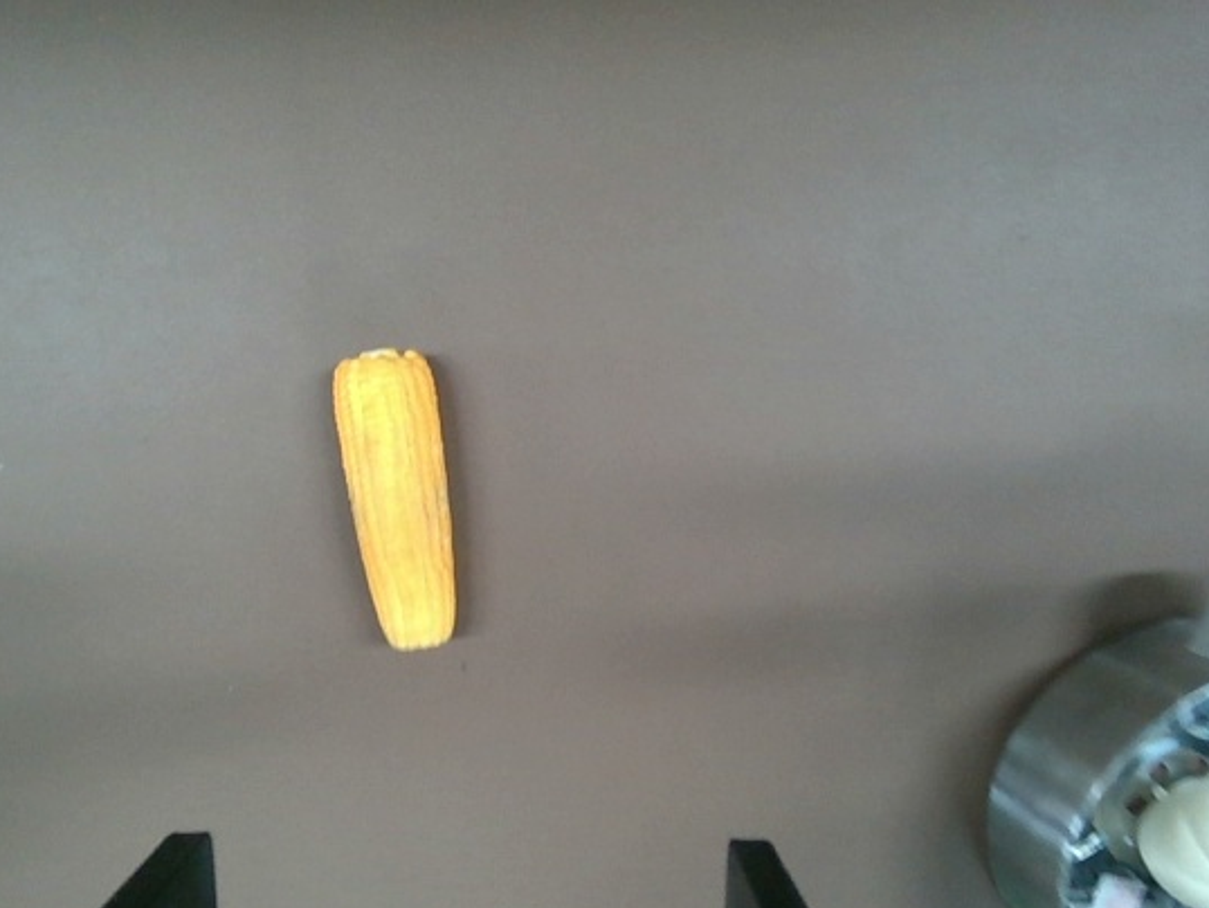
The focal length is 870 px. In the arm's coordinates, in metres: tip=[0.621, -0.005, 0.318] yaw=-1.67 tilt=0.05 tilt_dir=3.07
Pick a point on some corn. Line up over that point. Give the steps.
Corn: at (387, 416)
Spot straight below the gripper: (509, 553)
Error right in the picture ≈ -0.058 m
Error up in the picture ≈ 0.077 m
Picture right, in the arm's axes = (cos(yaw), sin(yaw)) = (cos(-1.67), sin(-1.67)) = (-0.099, -0.995)
Picture up, in the arm's axes = (-sin(yaw), cos(yaw)) = (0.995, -0.099)
Move = error right × picture right + error up × picture up = -0.058 × (-0.099, -0.995) + 0.077 × (0.995, -0.099) = (0.082, 0.050) m
Target = tip + move = (0.621, -0.005) + (0.082, 0.050) = (0.703, 0.045) m
Distance to move = √(0.082² + 0.050²) = 0.096 m
Already lined up (within 0.02 m)? 0.096 ≥ 0.02, so no
